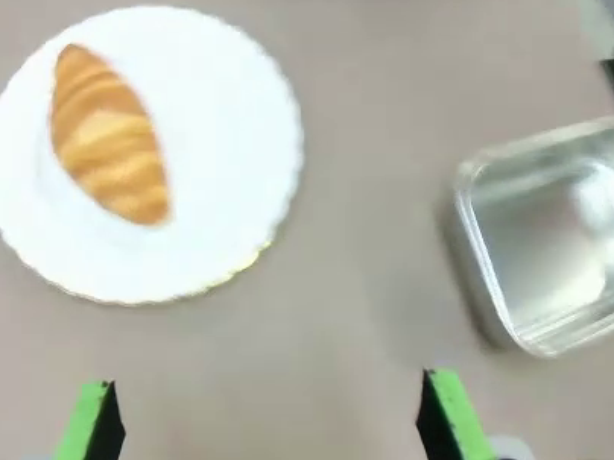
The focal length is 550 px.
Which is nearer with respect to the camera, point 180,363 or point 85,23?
point 180,363

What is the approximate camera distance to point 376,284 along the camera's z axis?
361 millimetres

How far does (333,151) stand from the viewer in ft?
1.255

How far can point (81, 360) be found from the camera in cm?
32.6

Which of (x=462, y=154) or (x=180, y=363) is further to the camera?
(x=462, y=154)

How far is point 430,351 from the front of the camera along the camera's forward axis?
0.353 m

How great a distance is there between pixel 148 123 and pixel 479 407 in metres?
0.290

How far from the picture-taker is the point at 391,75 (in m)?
0.405

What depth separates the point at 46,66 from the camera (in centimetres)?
36.7

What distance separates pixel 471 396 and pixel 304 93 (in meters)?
0.244

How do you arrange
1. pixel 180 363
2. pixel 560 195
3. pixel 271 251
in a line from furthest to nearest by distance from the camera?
pixel 560 195 > pixel 271 251 > pixel 180 363

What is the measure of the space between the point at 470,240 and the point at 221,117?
0.188m

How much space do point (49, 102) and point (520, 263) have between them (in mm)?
360

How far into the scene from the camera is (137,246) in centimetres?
34.3

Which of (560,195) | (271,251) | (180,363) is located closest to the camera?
(180,363)

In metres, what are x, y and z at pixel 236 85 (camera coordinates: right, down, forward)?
(-0.049, -0.103, 0.381)

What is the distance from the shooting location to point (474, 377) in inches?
13.81

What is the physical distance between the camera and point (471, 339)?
0.358 m

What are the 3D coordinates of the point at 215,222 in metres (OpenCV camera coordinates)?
(-0.059, -0.005, 0.352)

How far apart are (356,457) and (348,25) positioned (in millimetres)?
318

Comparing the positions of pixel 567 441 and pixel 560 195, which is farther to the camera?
pixel 560 195

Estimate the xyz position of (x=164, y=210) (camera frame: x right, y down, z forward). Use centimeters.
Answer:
(-9.0, -1.3, 33.9)

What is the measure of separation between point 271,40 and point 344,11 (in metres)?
0.067
